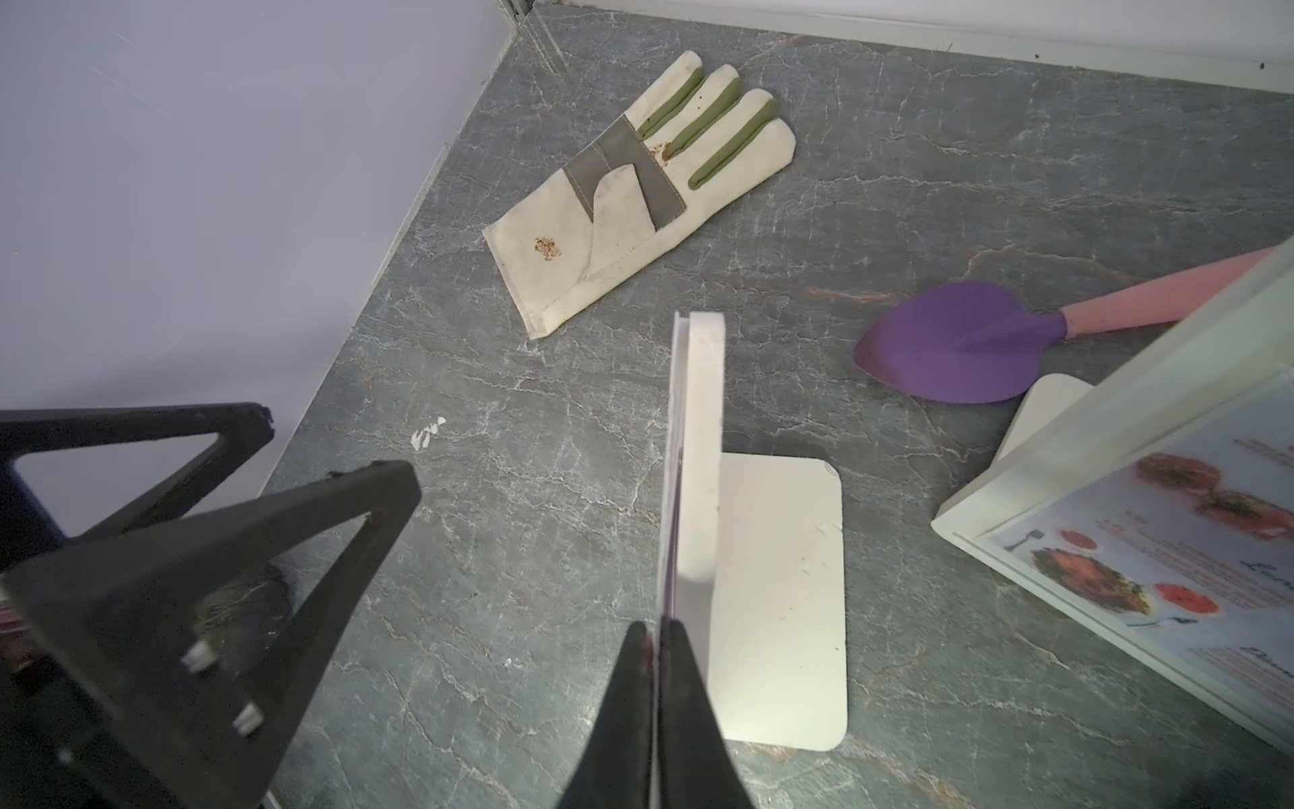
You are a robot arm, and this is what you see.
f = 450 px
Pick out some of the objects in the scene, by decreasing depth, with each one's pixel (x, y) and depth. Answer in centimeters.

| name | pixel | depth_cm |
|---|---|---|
| white work glove | [692, 144] | 36.9 |
| purple garden trowel | [970, 342] | 26.6 |

